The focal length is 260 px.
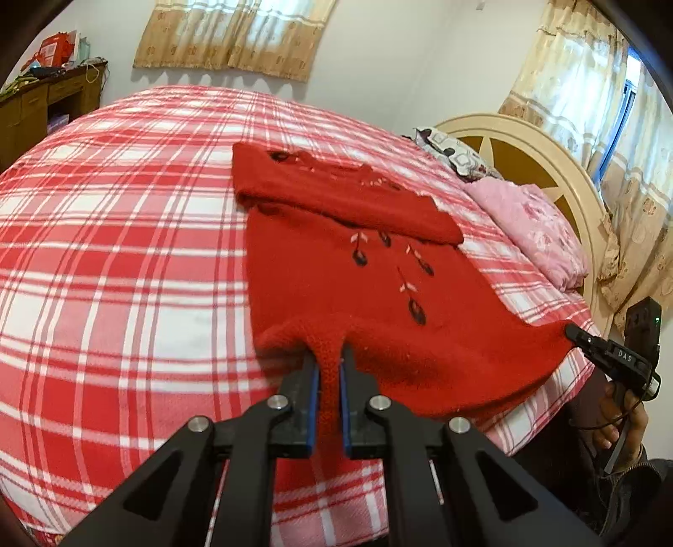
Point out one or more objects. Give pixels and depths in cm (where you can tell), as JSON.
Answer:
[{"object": "patterned pillow", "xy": [454, 155], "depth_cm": 107.8}, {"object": "pink floral quilt", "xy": [530, 227], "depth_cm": 66.5}, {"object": "cluttered wooden desk", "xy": [42, 100]}, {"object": "cream headboard", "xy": [525, 142], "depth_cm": 93.9}, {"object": "red-and-white plaid bed", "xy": [125, 252], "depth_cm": 18.1}, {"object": "small red knitted sweater", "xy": [336, 269], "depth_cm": 26.0}]

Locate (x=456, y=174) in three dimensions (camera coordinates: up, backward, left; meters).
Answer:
(0.542, -1.043, -0.616)

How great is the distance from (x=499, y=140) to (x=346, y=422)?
5.611ft

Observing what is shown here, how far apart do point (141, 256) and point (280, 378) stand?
0.536ft

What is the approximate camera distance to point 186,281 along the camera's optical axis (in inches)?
7.52

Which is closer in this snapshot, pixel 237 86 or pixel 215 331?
pixel 215 331

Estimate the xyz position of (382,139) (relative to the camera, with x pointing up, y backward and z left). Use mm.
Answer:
(673, -1014, -243)

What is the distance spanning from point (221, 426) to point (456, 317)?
28.0 centimetres

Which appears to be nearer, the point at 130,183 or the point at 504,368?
the point at 504,368

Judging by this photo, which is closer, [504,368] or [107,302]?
[107,302]

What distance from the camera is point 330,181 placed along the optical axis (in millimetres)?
381

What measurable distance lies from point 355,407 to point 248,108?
2.994 ft

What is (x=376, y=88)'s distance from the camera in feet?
5.87

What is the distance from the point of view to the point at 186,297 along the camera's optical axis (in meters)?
0.18

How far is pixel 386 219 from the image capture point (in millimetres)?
355

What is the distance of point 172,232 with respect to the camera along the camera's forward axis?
22.0 cm

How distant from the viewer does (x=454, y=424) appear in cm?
6.3

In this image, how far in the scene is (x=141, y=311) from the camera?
158 millimetres
